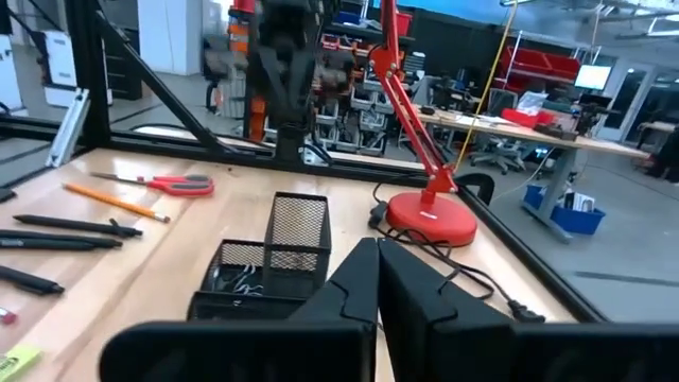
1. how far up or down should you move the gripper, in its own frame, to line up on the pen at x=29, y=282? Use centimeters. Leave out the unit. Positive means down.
13.2
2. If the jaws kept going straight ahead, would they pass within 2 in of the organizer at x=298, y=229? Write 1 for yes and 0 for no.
0
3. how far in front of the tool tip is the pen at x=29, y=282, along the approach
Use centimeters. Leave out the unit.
16.7
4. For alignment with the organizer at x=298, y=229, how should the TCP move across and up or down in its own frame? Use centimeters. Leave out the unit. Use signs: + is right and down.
-5.5, 10.6
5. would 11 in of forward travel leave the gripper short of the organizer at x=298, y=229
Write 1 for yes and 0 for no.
0
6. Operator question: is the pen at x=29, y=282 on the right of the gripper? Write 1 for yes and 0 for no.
0
